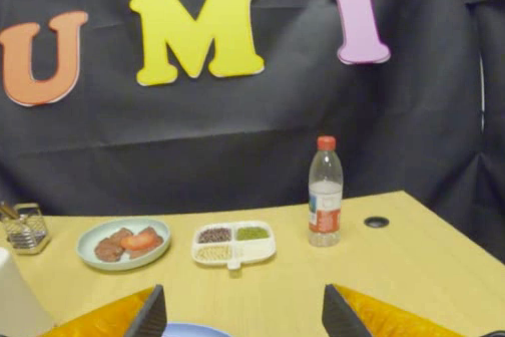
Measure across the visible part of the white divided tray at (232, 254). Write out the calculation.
Physical size ≈ 16.0 cm
Edges: (192, 248), (275, 242)
Size in pixels = √((275 − 192)² + (248 − 242)²) = 83 px
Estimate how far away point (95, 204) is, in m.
0.866
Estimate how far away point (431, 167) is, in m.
0.946
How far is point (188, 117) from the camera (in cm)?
87.0
